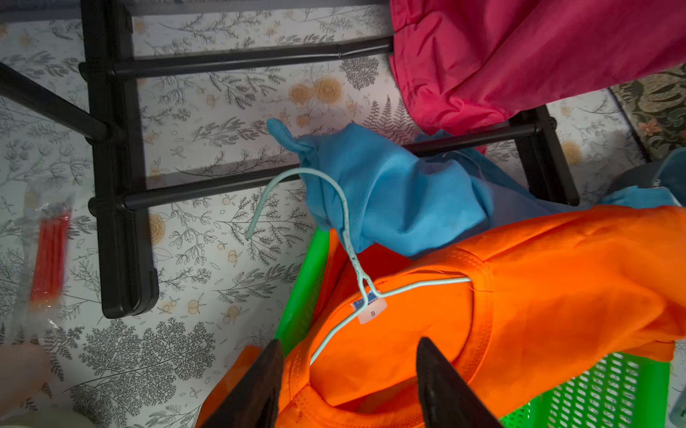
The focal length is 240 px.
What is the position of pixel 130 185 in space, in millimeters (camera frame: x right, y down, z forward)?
(-253, -30, 282)

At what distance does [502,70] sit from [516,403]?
11.98 inches

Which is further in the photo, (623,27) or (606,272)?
(623,27)

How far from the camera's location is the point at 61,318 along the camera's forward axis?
0.276m

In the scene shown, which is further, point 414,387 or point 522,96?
point 522,96

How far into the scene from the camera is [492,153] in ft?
1.188

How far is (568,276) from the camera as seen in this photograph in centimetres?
17.2

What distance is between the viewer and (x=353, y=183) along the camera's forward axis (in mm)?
170

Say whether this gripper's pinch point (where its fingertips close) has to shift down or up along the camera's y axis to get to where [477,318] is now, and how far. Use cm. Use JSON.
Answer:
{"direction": "down", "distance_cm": 3.0}

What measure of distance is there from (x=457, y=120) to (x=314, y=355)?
345mm

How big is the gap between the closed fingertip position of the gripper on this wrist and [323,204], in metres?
0.106

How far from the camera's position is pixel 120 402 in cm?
27.1

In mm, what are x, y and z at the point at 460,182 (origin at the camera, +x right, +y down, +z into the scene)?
(86, -21, 183)

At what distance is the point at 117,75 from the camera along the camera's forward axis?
29.3 cm

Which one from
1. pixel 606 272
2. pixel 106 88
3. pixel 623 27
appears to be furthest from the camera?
pixel 106 88

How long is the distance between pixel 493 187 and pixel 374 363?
0.552 ft

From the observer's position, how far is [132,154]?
29.4 cm

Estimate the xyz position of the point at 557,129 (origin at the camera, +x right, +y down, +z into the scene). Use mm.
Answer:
(334, -123, 381)

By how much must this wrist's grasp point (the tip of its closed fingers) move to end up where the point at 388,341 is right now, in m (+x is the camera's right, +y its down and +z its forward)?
(0.034, 0.048, 0.102)

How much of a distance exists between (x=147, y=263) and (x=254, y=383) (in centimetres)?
29.6

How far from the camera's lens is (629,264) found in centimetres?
16.2

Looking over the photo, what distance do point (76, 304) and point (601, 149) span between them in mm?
755

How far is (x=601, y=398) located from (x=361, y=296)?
0.306 m

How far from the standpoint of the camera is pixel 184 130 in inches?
12.61

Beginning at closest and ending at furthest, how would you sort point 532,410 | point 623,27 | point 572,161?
point 623,27, point 532,410, point 572,161

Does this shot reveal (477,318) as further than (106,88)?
No

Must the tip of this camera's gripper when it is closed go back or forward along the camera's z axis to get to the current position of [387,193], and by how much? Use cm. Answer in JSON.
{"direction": "forward", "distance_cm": 7.9}
